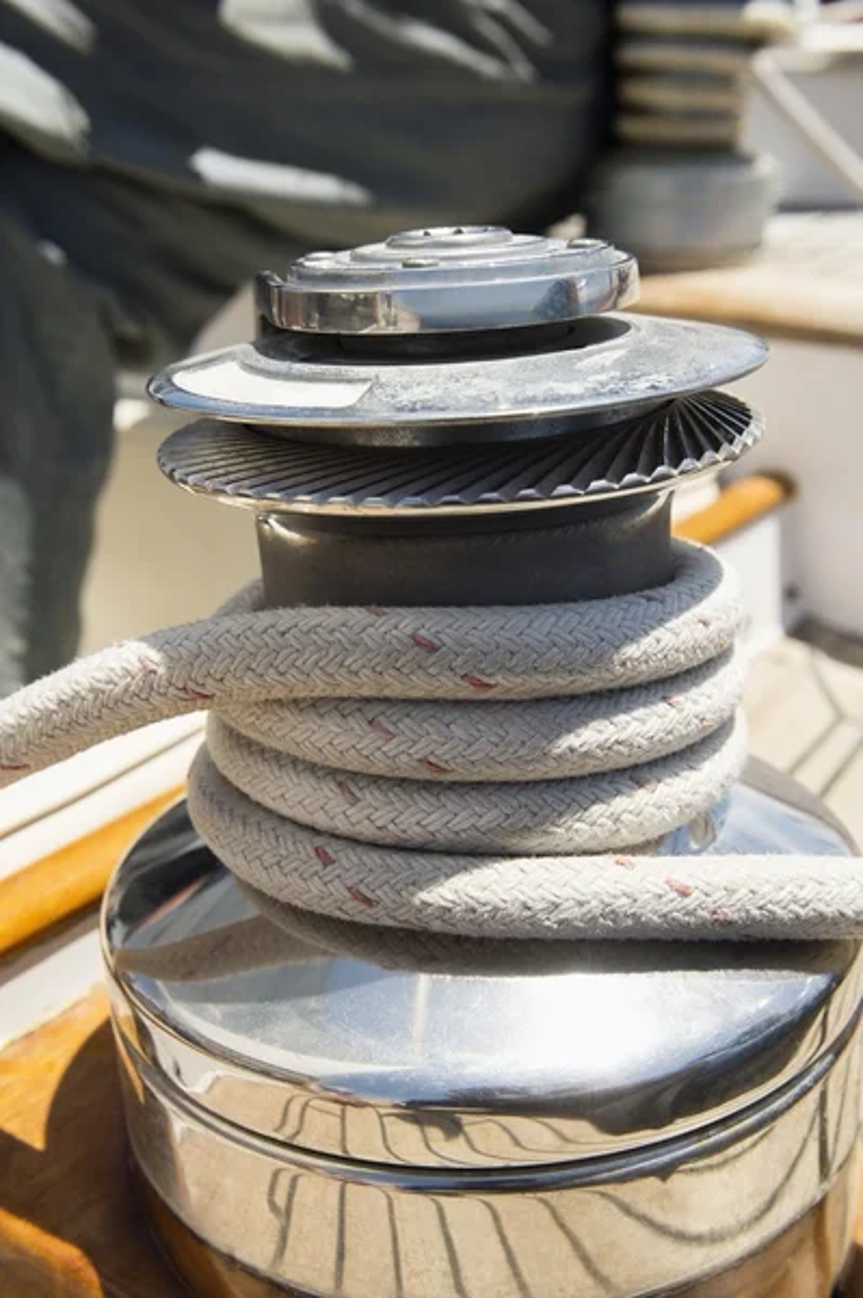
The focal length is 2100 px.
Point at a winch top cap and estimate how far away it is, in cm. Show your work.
Pixel: (448, 282)
Edges: (258, 295), (634, 269)
Apparent size = √((634 − 258)² + (295 − 269)²) = 377 px
Actual size ≈ 9.3 cm
Distance = focal length × actual size / apparent size = 2100 × 9.3 / 377 = 51.8 cm
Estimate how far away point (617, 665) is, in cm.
51.6
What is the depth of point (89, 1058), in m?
0.68
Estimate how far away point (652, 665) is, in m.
0.52
